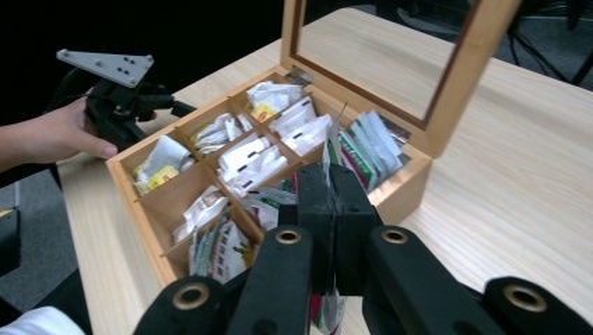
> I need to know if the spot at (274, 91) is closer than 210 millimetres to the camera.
no
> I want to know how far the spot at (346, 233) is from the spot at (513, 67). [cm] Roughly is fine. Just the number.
49
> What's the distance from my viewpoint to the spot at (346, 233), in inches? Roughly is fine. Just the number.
3
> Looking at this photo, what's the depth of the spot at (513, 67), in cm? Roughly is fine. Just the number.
43
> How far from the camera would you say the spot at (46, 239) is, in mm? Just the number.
1161
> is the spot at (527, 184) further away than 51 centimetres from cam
no
